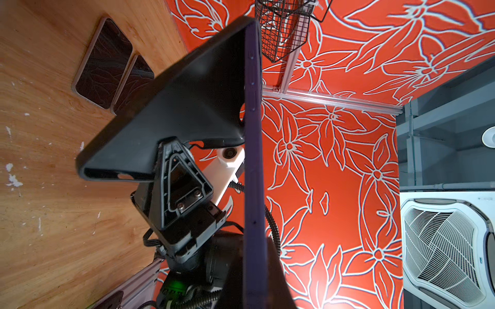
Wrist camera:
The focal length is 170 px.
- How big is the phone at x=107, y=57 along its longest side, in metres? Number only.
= 0.148
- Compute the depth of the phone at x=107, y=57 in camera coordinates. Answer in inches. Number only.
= 12.9
